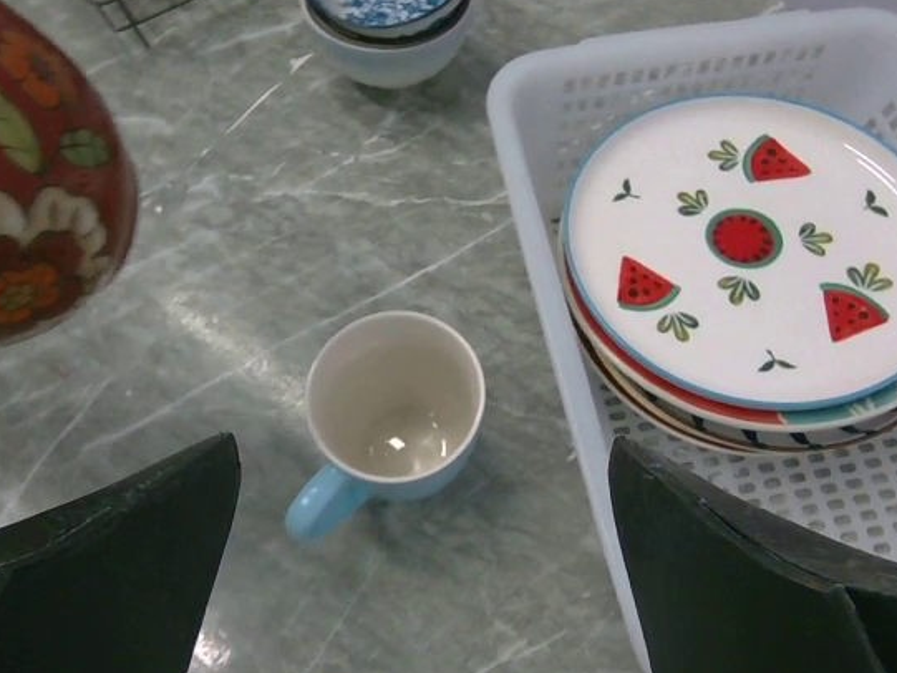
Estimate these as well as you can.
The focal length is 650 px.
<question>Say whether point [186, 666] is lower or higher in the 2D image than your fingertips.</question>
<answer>Lower.</answer>
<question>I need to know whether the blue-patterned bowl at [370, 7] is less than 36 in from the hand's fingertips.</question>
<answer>Yes.</answer>
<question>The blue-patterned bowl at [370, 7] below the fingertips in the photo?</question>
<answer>No.</answer>
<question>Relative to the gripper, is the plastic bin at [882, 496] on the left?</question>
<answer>No.</answer>
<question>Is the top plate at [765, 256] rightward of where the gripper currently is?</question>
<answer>Yes.</answer>
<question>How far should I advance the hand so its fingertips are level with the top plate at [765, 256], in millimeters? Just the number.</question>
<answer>199</answer>
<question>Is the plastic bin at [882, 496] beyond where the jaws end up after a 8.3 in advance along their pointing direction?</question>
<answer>No.</answer>
